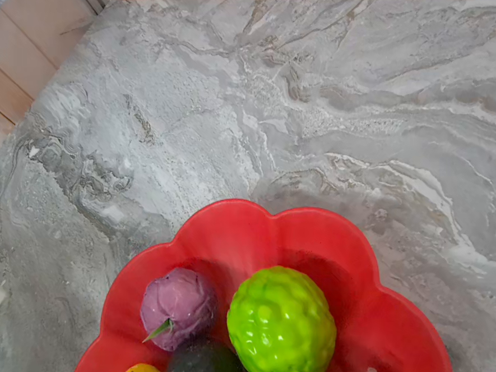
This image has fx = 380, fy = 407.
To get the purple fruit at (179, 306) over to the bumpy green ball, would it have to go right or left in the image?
right

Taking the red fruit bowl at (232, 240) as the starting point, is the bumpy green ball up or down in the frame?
down

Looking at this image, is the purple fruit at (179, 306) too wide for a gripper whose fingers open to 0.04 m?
Yes.

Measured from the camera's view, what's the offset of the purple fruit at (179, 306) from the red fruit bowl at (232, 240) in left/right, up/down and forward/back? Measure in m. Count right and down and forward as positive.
-0.037, 0.041, -0.037

